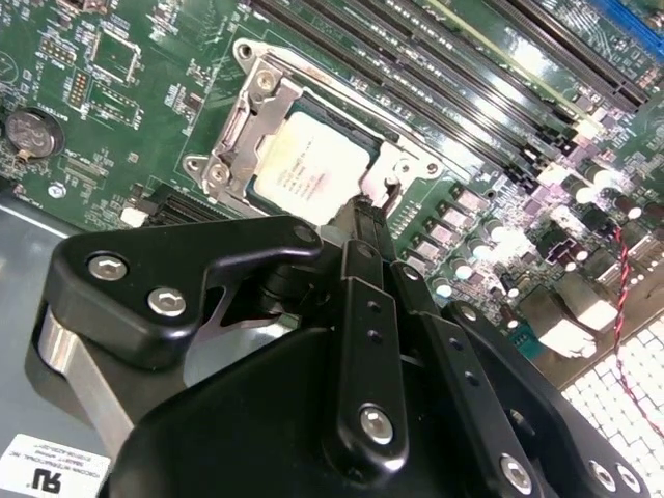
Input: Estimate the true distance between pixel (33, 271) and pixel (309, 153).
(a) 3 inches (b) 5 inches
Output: b
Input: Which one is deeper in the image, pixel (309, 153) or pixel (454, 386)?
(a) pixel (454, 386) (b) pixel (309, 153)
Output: b
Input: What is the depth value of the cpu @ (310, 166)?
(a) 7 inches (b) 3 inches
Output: a
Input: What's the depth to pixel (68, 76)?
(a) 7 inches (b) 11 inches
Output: a
